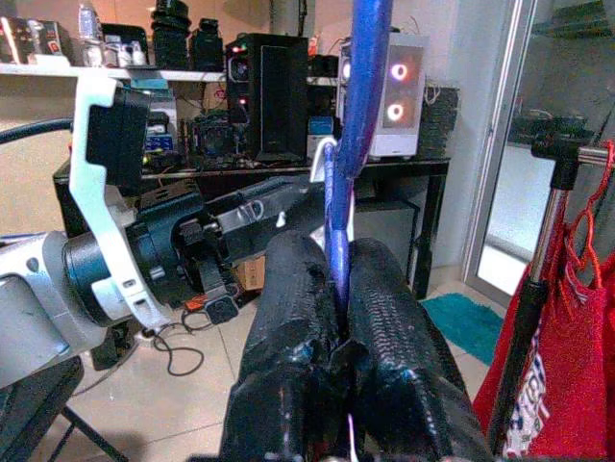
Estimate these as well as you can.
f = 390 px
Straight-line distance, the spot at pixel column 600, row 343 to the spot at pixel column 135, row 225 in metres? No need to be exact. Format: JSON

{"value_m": 0.39}

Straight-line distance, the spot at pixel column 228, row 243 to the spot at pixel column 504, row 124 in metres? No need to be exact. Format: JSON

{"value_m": 1.65}

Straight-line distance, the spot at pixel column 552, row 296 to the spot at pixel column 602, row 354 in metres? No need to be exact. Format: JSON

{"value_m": 0.15}

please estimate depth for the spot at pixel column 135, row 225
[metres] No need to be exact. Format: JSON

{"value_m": 0.18}

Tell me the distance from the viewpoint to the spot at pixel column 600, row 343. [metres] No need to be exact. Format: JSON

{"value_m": 0.34}

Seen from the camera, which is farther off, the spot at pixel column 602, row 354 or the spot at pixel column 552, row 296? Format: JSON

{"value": "spot at pixel column 552, row 296"}

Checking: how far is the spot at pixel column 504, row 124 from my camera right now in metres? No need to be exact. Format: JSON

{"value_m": 1.54}

